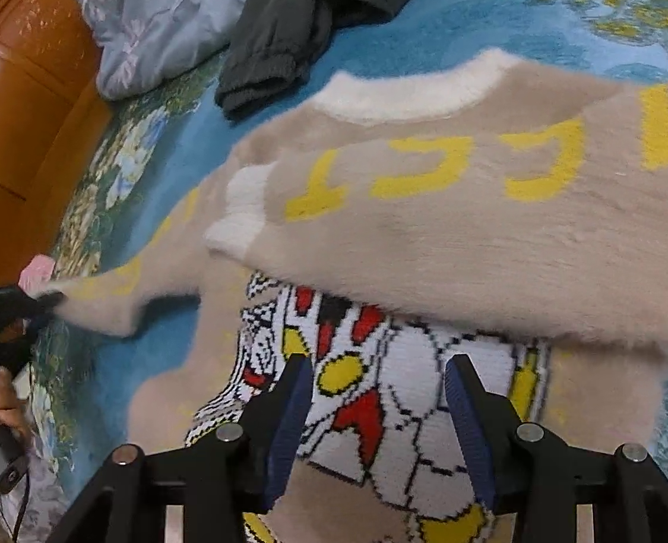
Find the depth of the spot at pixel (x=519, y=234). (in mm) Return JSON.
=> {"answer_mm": 142}
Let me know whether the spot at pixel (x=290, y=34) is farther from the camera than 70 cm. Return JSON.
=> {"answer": false}
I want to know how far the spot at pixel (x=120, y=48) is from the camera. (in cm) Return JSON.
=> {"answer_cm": 65.5}
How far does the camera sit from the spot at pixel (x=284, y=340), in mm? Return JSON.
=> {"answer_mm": 222}
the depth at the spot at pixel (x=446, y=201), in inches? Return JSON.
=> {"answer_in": 6.5}
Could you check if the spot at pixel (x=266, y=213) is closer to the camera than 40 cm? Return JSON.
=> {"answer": true}
